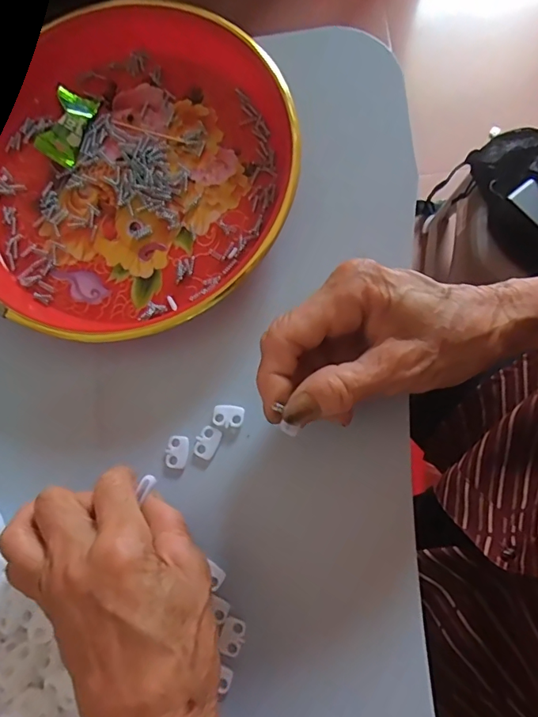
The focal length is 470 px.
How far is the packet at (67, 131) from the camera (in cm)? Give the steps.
Edges: (80, 95), (51, 160)
Actual span ≈ 4.7 cm
Span in pixels = √((80 - 51)² + (160 - 95)²) = 71 px
Depth = focal length · actual span / span in pixels = 470 · 4.7 / 71 = 31.1 cm
